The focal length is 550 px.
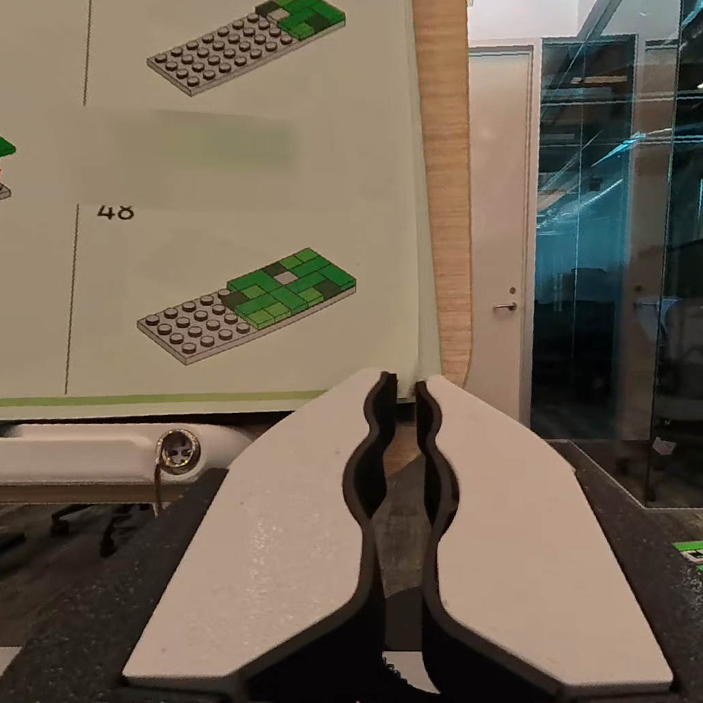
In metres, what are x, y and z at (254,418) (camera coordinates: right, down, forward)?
(-0.026, 0.020, 0.156)

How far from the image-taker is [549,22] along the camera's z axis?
336.3cm

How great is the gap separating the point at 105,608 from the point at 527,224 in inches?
144.34

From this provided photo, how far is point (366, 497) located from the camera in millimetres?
97

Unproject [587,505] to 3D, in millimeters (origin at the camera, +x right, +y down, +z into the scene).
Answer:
(38, 25, 82)

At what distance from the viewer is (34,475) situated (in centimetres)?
14.3

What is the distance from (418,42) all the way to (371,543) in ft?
0.513

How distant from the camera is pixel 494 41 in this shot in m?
3.360

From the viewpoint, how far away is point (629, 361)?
3169mm

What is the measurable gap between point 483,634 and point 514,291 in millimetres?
3648

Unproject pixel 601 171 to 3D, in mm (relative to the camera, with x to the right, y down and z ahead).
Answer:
(1572, -1073, 3423)

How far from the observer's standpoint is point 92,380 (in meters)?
0.155

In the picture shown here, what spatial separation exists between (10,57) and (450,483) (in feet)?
0.603

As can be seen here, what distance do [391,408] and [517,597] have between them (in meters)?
0.061

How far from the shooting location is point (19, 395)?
15.5 cm

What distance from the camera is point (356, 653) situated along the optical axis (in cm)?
6.7

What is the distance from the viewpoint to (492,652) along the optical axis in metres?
0.060
